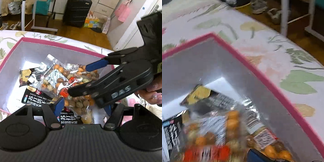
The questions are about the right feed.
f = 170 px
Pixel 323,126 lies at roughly 0.268 metres from the camera.
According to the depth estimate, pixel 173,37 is 0.500 metres from the camera.
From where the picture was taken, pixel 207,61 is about 0.320 metres away.
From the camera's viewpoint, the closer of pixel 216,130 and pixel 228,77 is pixel 216,130.
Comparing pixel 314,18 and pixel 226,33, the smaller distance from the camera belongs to pixel 226,33.
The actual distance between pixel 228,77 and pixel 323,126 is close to 0.196 metres.
